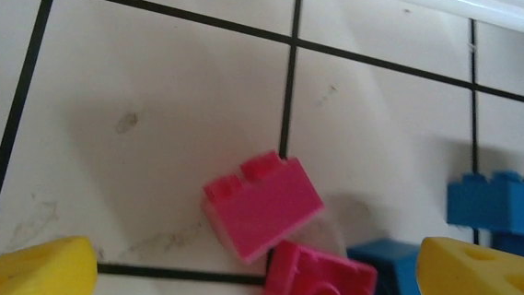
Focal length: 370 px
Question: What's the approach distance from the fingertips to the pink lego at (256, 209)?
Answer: 1.9 centimeters

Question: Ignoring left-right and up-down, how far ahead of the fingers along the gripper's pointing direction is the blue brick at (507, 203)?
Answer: 4.3 centimeters

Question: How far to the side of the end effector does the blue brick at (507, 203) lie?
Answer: 9.8 centimeters right

